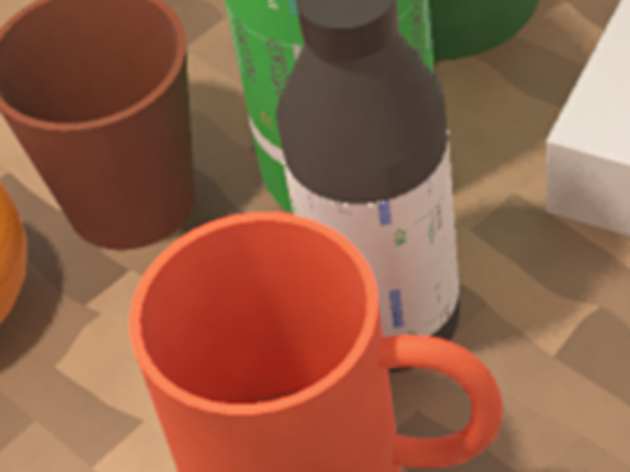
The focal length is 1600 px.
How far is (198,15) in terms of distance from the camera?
0.715 metres

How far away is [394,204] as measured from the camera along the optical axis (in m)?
0.511

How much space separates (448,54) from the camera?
67.7cm

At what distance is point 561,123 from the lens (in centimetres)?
59.2
